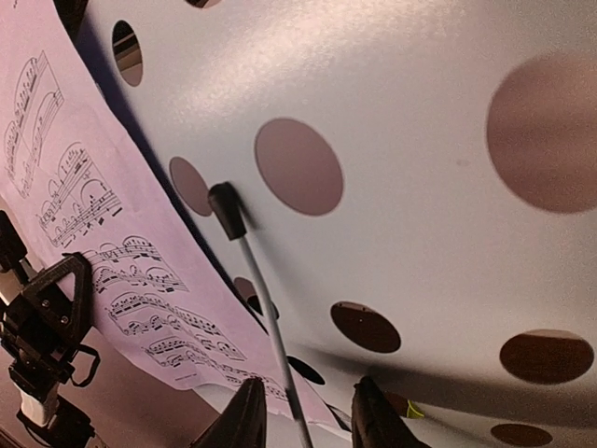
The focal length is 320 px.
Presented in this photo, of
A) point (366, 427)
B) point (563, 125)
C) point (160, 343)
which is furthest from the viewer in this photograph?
point (160, 343)

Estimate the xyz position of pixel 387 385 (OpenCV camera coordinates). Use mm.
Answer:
(27, 52, 90)

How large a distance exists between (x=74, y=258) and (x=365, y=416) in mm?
209

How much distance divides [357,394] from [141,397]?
87.3 cm

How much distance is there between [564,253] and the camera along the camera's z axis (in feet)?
0.11

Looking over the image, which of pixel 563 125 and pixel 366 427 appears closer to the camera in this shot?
pixel 563 125

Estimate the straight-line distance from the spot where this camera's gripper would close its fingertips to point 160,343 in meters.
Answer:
0.16

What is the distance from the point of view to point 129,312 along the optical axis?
7.51 inches

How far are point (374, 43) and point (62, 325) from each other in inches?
10.98

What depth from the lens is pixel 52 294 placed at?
0.20m

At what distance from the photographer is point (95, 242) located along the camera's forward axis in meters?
0.15

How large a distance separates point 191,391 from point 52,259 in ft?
2.47

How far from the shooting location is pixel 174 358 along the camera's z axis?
21.1cm

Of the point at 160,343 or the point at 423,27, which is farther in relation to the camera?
the point at 160,343

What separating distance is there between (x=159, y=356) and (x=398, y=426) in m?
0.21

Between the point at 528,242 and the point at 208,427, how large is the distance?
1.02 metres

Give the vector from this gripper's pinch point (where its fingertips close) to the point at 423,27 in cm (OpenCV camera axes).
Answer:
(1.3, -7.8, -6.1)

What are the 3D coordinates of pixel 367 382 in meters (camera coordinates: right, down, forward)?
(0.019, 0.047, 0.083)

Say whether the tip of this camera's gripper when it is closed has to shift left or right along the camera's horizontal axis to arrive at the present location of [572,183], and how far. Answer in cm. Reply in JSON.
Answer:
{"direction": "right", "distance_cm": 3.0}

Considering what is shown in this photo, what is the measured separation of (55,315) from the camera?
0.19 metres

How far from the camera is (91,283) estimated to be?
0.19 meters

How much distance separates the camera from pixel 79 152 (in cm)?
10.8

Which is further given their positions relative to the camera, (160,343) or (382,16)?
(160,343)

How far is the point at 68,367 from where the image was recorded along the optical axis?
19.8 cm

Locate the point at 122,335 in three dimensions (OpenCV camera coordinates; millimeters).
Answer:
(-140, 88, 208)

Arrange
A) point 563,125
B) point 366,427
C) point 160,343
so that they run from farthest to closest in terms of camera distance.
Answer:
1. point 160,343
2. point 366,427
3. point 563,125

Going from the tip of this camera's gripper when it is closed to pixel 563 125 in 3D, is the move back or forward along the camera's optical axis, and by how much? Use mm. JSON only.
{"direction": "back", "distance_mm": 67}
